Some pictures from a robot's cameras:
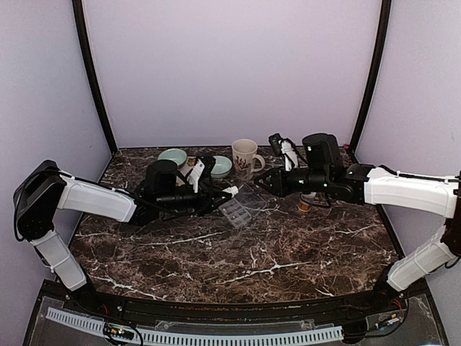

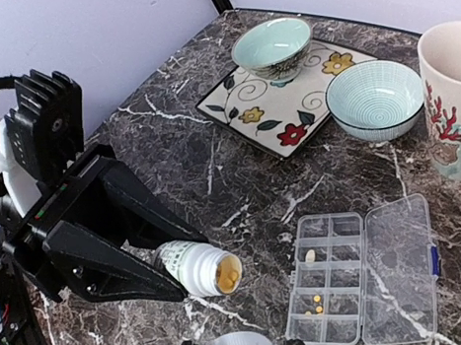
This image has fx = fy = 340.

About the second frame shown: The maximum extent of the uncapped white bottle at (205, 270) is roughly 4.4 cm.
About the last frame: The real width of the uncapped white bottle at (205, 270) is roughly 2.9 cm.
